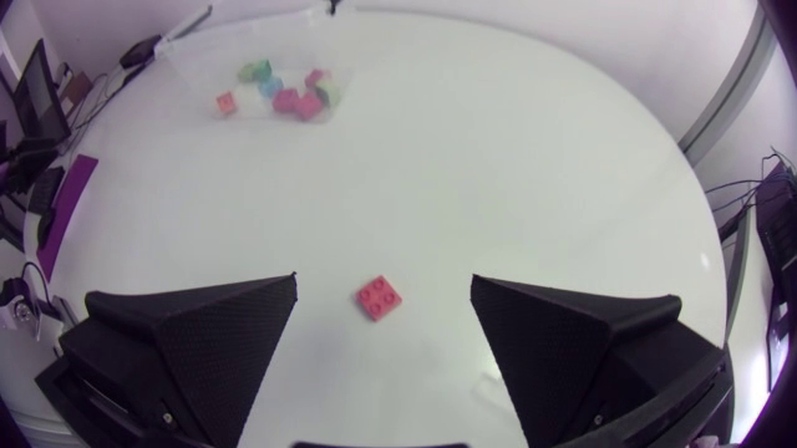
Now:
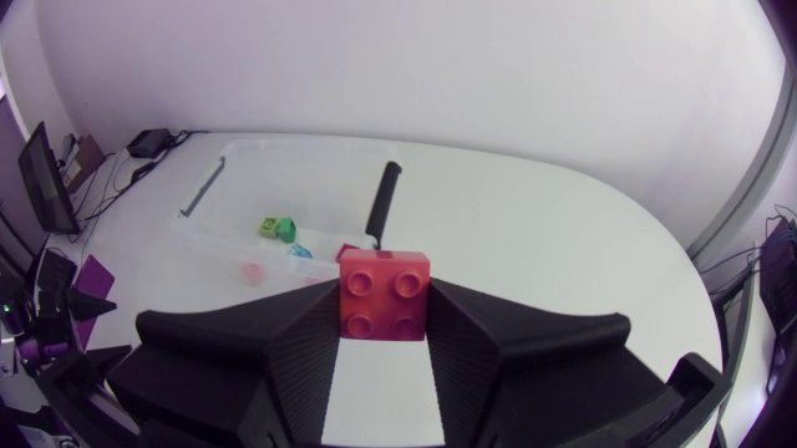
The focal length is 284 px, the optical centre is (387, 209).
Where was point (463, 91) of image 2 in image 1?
out of view
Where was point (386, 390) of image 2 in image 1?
[340, 188]
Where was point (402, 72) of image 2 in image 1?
out of view
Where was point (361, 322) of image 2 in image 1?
moved
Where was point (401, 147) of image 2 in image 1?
[379, 13]
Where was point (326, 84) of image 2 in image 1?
out of view
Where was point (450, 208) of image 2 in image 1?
[420, 50]
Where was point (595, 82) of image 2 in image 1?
out of view
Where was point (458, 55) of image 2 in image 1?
out of view
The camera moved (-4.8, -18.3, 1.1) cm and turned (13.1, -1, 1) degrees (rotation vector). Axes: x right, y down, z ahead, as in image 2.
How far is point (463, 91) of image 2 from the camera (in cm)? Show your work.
Match in image 1: out of view, so can't triangulate
Depth ≈ 53.0 cm
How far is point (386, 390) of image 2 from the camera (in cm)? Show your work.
Match in image 1: (340, 188)
Lens distortion: too large to triangulate
Depth ≈ 31.6 cm
